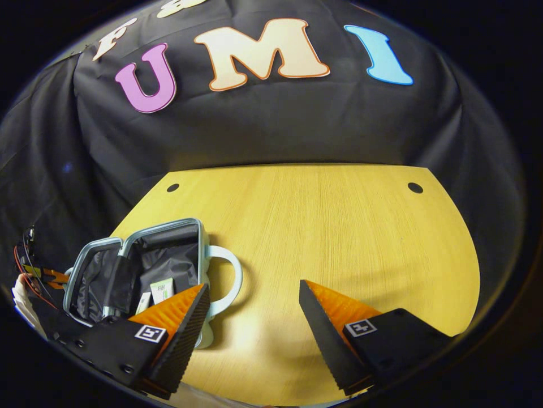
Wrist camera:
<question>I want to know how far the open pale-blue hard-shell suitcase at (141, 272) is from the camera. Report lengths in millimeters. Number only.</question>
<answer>321</answer>
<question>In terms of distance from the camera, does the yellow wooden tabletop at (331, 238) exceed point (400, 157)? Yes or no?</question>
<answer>no</answer>
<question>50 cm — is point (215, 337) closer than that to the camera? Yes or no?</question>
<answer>yes</answer>
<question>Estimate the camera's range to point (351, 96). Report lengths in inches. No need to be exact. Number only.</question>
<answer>17</answer>
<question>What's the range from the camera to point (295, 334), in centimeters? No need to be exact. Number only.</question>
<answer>23</answer>
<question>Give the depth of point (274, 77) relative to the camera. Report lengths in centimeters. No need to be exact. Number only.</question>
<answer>41</answer>
